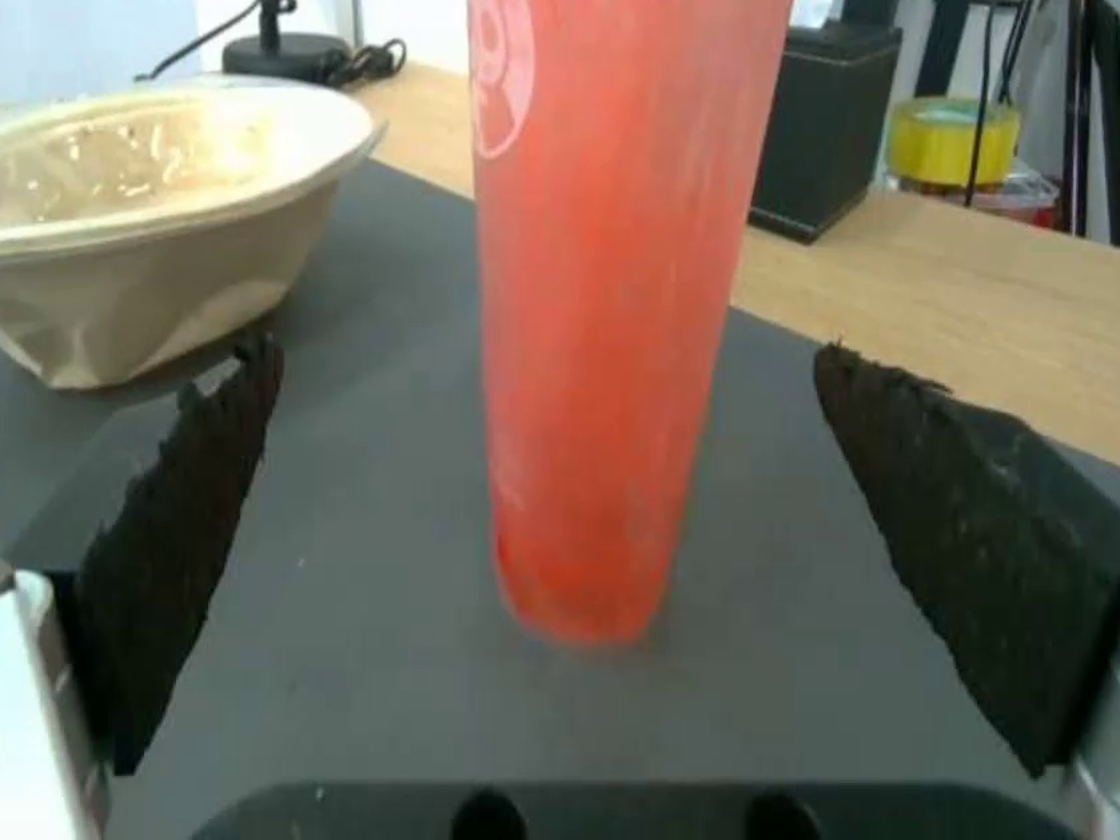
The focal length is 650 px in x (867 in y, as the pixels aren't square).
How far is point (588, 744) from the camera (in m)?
0.171
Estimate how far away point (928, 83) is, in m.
1.017
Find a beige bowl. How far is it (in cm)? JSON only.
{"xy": [107, 234], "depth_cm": 21.6}
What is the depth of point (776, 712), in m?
0.178
